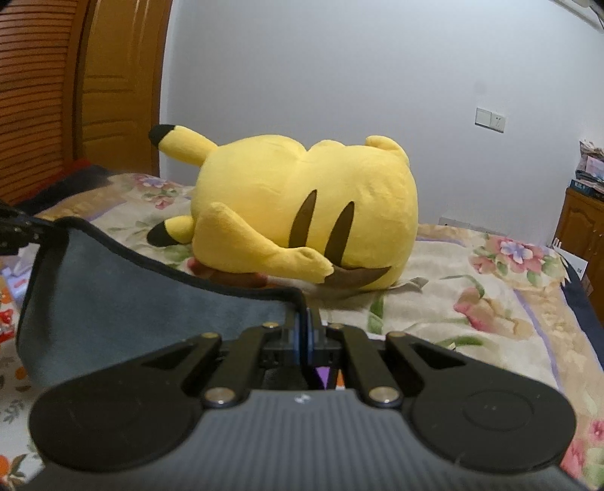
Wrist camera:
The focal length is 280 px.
wooden door pixel: column 117, row 75
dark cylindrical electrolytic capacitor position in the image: dark cylindrical electrolytic capacitor not visible
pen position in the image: pen not visible
